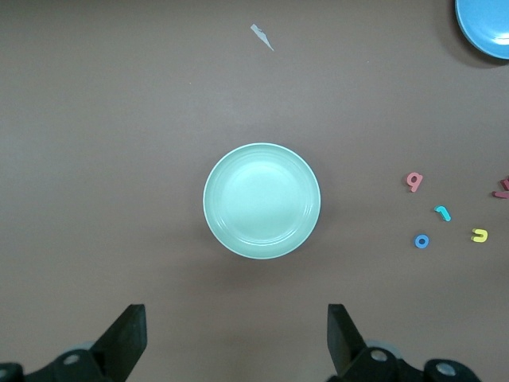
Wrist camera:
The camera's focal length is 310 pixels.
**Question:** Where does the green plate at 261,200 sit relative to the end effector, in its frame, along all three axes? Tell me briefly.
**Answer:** It's 0.7 inches to the right, 0.7 inches up and 14.9 inches forward.

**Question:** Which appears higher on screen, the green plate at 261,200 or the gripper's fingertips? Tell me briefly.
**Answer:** In the image, the green plate at 261,200 appears higher than the gripper's fingertips.

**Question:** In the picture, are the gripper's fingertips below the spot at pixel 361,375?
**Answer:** No.

